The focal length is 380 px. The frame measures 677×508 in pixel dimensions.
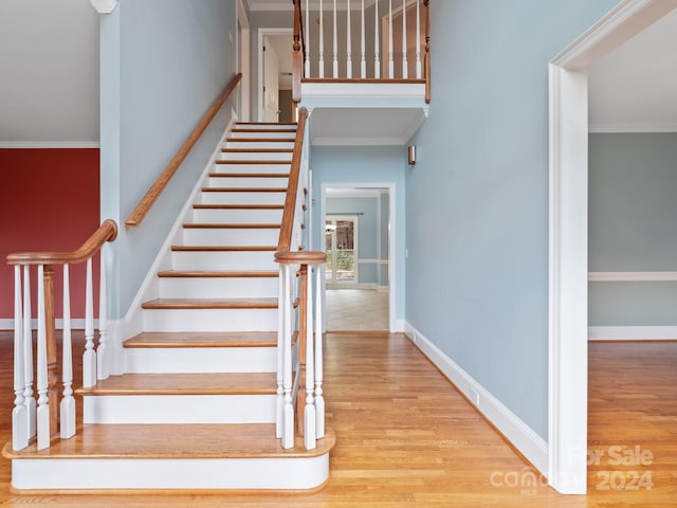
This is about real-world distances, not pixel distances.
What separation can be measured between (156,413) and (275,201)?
6.68ft

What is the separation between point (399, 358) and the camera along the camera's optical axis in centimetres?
379

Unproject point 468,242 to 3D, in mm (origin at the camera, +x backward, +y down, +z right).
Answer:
(-2814, -82, 955)

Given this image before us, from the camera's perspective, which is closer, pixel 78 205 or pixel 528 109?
pixel 528 109

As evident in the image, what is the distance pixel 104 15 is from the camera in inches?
84.4

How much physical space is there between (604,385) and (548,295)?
1941 mm

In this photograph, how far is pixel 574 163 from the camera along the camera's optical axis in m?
1.69

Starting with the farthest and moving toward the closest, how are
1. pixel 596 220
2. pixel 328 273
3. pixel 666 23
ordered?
1. pixel 328 273
2. pixel 596 220
3. pixel 666 23

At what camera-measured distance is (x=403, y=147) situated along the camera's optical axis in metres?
4.86

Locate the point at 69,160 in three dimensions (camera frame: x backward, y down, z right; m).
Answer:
(-4.67, -1.14, -3.29)

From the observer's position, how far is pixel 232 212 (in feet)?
10.9

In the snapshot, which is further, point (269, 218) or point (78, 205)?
point (78, 205)

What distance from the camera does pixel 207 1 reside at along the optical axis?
387cm

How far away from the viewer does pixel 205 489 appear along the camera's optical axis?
1723mm

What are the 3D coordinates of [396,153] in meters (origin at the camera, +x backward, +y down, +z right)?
(-4.89, -1.28, 0.74)

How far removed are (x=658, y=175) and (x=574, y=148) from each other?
12.7ft

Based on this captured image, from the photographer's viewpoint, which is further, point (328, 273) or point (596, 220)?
point (328, 273)

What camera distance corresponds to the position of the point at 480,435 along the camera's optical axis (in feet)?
7.37

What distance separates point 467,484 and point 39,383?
6.70 ft

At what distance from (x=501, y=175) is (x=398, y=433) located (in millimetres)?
1649

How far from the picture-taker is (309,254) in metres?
1.67

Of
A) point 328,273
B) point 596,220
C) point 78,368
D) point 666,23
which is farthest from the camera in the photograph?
point 328,273

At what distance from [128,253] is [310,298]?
50.7 inches
